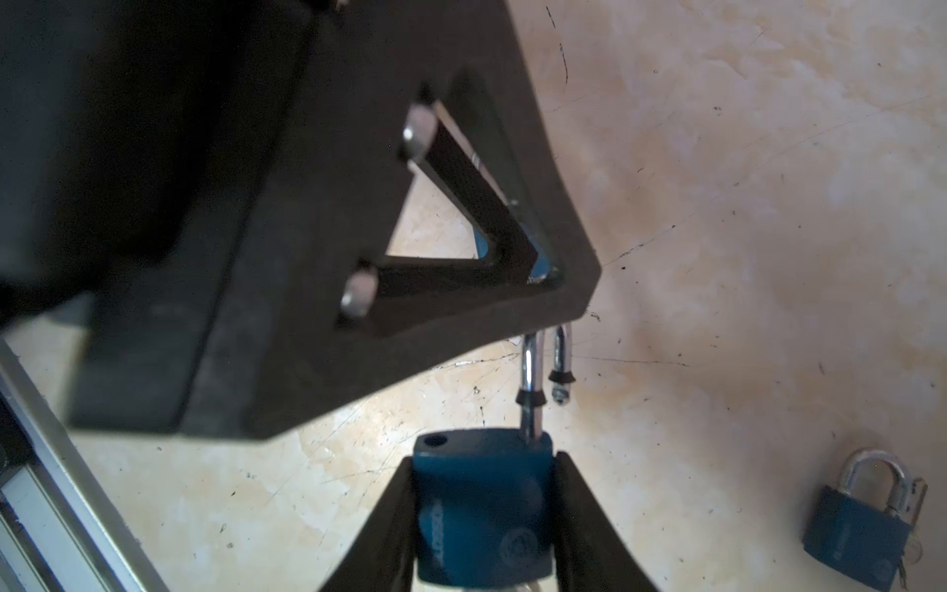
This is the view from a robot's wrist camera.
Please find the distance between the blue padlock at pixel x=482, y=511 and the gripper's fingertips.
1.2 cm

